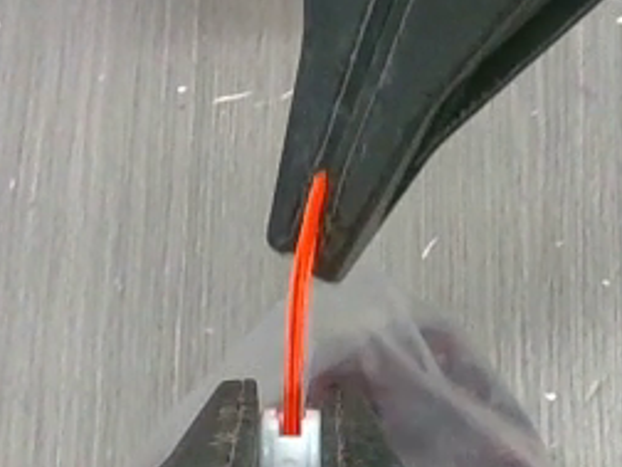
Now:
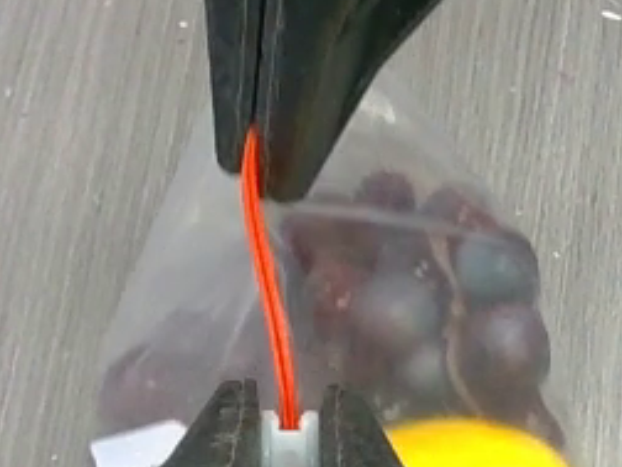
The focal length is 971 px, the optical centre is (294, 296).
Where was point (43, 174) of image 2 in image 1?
[60, 264]
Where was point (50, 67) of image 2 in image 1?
[52, 152]
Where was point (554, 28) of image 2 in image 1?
[569, 42]
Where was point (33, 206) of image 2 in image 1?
[54, 299]
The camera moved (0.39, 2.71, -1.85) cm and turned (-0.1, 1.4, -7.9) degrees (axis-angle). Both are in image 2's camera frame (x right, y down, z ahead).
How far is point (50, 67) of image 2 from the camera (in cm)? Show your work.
In image 1: (52, 152)
Lens distortion: small
Without the rotation = (52, 152) rotated by (0.1, -1.4, 7.9) degrees = (49, 116)
Shift in y = 116 - 67 = 49 px
Pixels from centre = 116 - 296 = -180 px
Depth = (focal length * move down - pixels from centre * move ahead) / shift = (971 * 2.71 - (-180) * (-1.85)) / 49 = (2631.41 - 333) / 49 = 2298.41 / 49 = 46.9 cm
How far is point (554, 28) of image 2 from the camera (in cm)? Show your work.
In image 1: (569, 42)
Lens distortion: small
Without the rotation = (569, 42) rotated by (0.1, -1.4, 7.9) degrees = (576, 80)
Shift in y = 80 - 28 = 52 px
Pixels from centre = 80 - 296 = -216 px
Depth = (focal length * move down - pixels from centre * move ahead) / shift = (971 * 2.71 - (-216) * (-1.85)) / 52 = (2631.41 - 399.6) / 52 = 2231.81 / 52 = 42.9 cm
